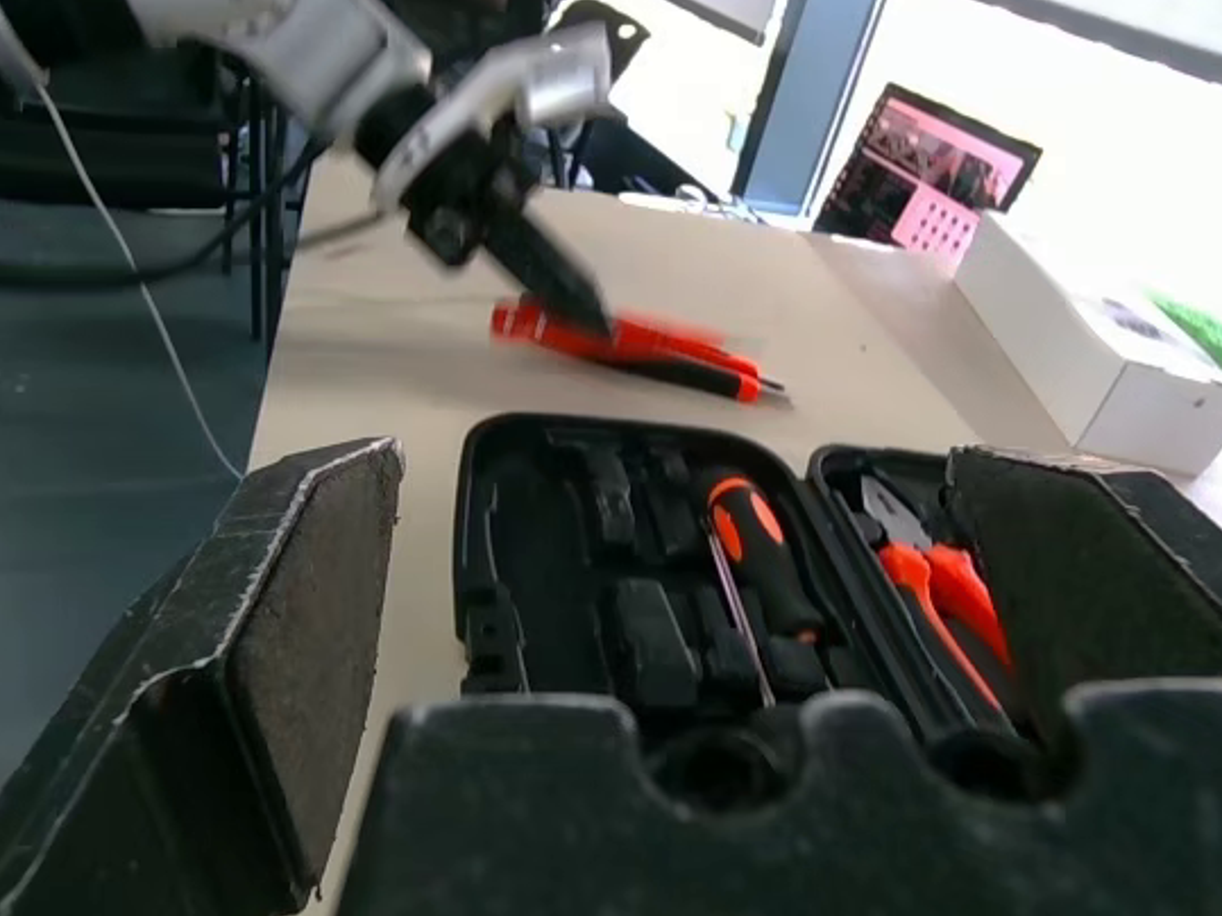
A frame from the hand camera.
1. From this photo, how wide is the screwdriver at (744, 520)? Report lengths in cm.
About 2.2 centimetres.
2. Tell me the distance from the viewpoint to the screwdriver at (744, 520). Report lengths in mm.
It's 349 millimetres away.
